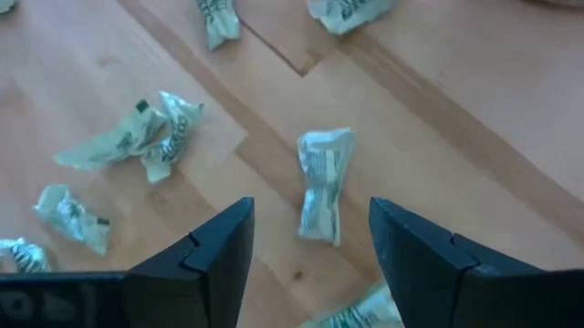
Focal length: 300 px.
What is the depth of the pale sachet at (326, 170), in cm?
15.3
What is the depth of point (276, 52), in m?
0.171
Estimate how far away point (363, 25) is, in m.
0.164
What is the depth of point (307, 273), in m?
0.153
